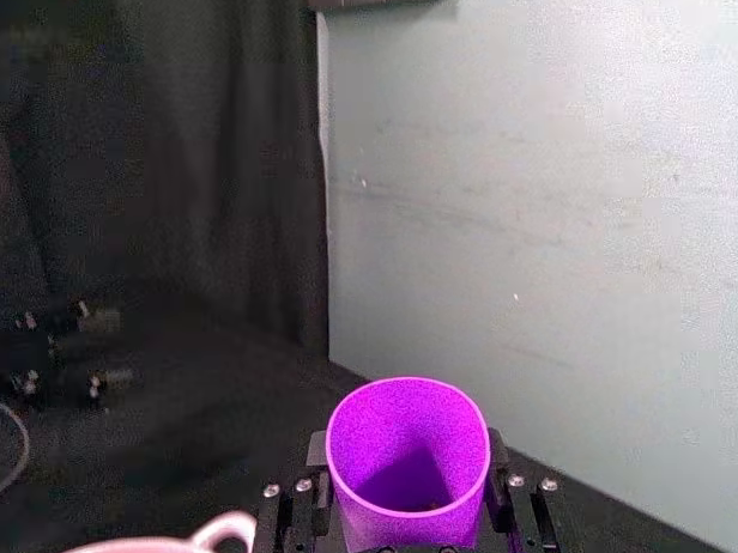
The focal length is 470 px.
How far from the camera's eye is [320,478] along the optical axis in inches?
5.59

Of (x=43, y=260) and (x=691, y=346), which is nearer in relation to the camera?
(x=691, y=346)

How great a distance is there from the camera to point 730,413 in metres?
0.589

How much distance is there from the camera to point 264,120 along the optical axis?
875 mm

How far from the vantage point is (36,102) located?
2.340 ft

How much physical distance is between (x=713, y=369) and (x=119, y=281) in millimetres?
929

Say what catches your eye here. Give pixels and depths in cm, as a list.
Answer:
- cup [409,460]: 16.8 cm

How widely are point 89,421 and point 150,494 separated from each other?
0.447 feet

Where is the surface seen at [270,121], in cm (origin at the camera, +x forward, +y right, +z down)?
(87.8, -18.4, -28.9)

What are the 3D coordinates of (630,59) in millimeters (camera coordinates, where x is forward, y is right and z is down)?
(567, 320, -266)

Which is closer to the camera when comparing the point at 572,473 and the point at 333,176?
the point at 572,473

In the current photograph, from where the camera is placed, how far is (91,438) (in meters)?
0.458

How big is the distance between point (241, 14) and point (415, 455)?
87.1cm

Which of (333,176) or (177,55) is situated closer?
(177,55)

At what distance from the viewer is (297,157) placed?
899 mm

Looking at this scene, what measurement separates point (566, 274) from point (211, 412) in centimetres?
50.8

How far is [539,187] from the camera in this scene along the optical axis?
0.674 m

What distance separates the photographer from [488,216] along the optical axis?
0.737 metres
